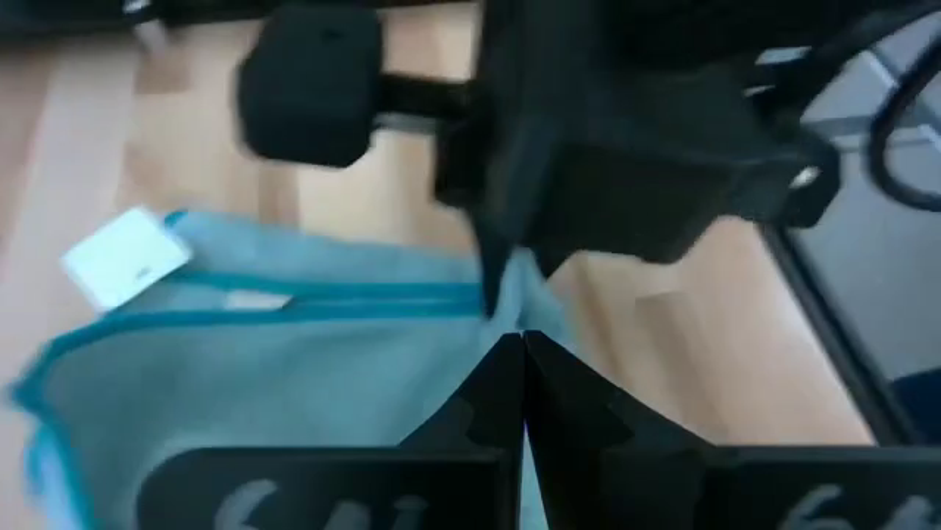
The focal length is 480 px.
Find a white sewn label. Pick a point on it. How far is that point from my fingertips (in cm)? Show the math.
Where the fingertips would meet: at (519, 352), depth ≈ 11.0 cm
White sewn label: at (133, 252), depth ≈ 21.4 cm
Forward = object depth - fingertip depth = 21.4 - 11.0 = 10.4 cm
Right of the fingertips ≈ -16.5 cm
Down from the fingertips ≈ -2.7 cm
Straight-line distance = sqrt(forward^2 + right^2 + down^2) = sqrt(10.4^2 + (-16.5)^2 + (-2.7)^2) = 19.7 cm
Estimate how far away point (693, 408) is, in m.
0.203
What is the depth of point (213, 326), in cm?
20.7
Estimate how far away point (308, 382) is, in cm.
19.9
